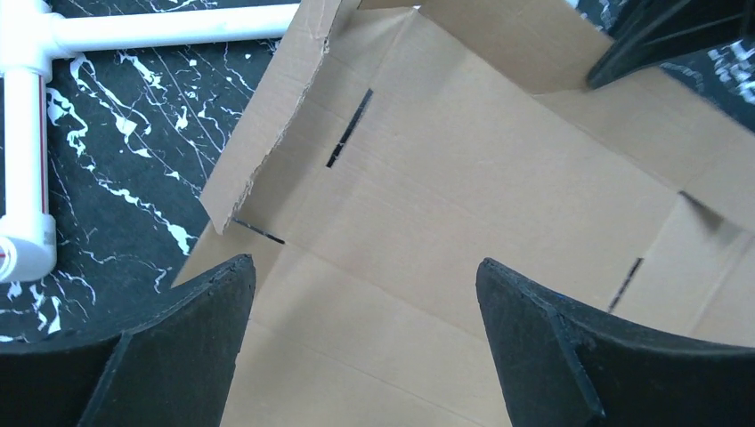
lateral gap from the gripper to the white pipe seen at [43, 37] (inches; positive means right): -10
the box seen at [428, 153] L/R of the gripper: right
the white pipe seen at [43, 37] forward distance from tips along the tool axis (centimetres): 23
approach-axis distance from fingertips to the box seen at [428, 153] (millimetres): 131
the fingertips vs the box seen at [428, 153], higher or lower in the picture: lower
